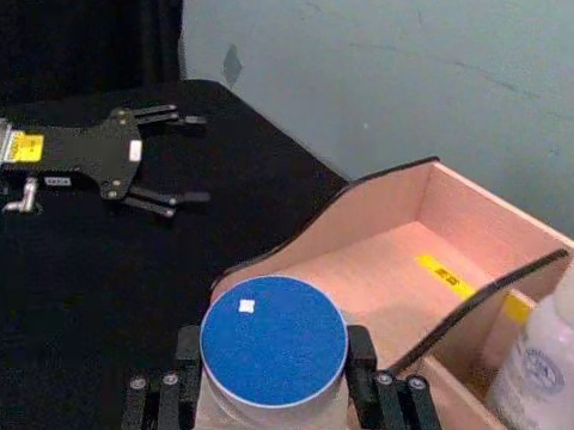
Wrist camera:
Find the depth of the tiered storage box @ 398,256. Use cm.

Approximately 35.1 cm.

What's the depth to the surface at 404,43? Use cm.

The camera is 46.4 cm from the surface at 404,43.

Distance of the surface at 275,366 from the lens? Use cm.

Approximately 14.5 cm.

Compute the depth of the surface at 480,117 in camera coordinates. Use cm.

Depth: 41.7 cm.

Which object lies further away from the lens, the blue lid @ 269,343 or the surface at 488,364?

I think the surface at 488,364.

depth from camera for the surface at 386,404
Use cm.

It's about 13.4 cm away.

